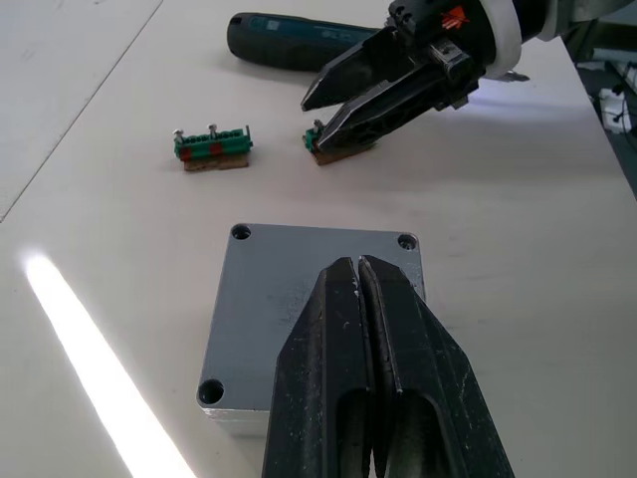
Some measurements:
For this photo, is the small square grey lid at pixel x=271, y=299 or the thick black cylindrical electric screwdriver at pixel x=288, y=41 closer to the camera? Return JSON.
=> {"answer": "small square grey lid"}
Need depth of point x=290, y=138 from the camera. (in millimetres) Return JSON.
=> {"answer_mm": 275}
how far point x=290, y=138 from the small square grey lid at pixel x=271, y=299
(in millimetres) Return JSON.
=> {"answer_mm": 162}
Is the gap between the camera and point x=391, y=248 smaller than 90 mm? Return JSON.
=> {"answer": false}
